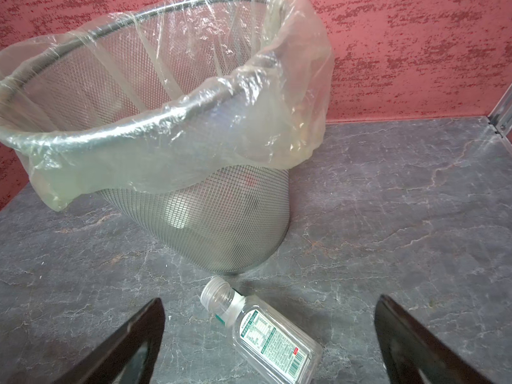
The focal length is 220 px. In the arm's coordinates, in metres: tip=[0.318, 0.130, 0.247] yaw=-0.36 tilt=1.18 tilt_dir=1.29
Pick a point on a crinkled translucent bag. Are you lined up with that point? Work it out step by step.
Crinkled translucent bag: at (156, 133)
Where the gripper would land, going straight down: (296, 352)
Gap right in the picture ≈ -0.052 m
Gap up in the picture ≈ 0.075 m
Picture right, in the arm's axes = (cos(yaw), sin(yaw)) = (cos(-0.36), sin(-0.36)) = (0.936, -0.352)
Picture up, in the arm's axes = (-sin(yaw), cos(yaw)) = (0.352, 0.936)
Move = gap right · picture right + gap up · picture up = -0.052 · (0.936, -0.352) + 0.075 · (0.352, 0.936) = (-0.022, 0.089) m
Goal = tip + move = (0.318, 0.130) + (-0.022, 0.089) = (0.296, 0.219) m
Distance to move = √((-0.022)² + 0.089²) = 0.092 m
Lined up (within 0.02 m)? 0.092 ≥ 0.02, so no
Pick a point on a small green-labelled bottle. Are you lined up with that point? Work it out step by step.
Small green-labelled bottle: at (273, 344)
Where the gripper would land, going straight down: (296, 352)
Gap right in the picture ≈ -0.024 m
Gap up in the picture ≈ 0.007 m
Picture right, in the arm's axes = (cos(yaw), sin(yaw)) = (cos(-0.36), sin(-0.36)) = (0.936, -0.352)
Picture up, in the arm's axes = (-sin(yaw), cos(yaw)) = (0.352, 0.936)
Move = gap right · picture right + gap up · picture up = -0.024 · (0.936, -0.352) + 0.007 · (0.352, 0.936) = (-0.020, 0.015) m
Goal = tip + move = (0.318, 0.130) + (-0.020, 0.015) = (0.298, 0.145) m
Distance to move = √((-0.020)² + 0.015²) = 0.025 m
Lined up (within 0.02 m)? 0.025 ≥ 0.02, so no
